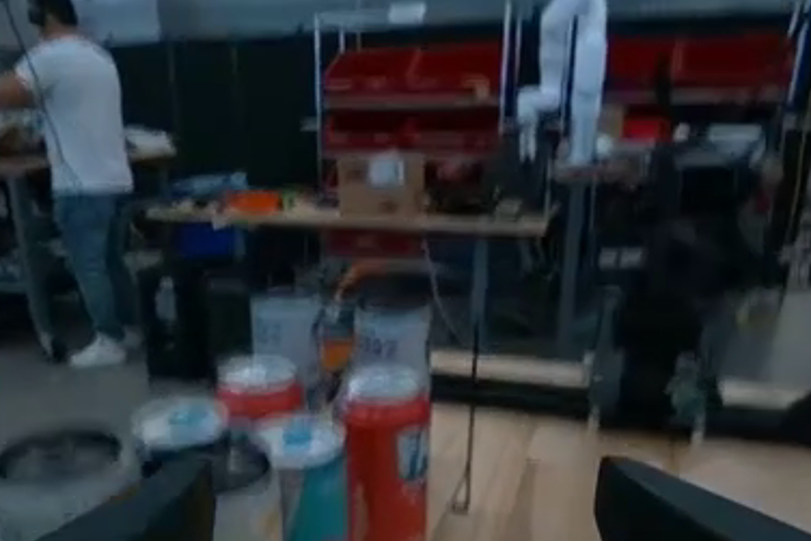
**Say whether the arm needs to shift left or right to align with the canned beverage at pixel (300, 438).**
left

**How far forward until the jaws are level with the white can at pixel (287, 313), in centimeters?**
43 centimeters

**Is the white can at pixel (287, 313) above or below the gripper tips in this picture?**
above

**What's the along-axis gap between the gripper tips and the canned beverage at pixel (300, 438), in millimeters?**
226 millimeters

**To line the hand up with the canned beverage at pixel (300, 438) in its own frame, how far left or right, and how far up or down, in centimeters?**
left: 4 centimeters, down: 10 centimeters

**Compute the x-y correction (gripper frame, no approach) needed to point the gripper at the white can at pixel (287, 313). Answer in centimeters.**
left: 6 centimeters, down: 9 centimeters

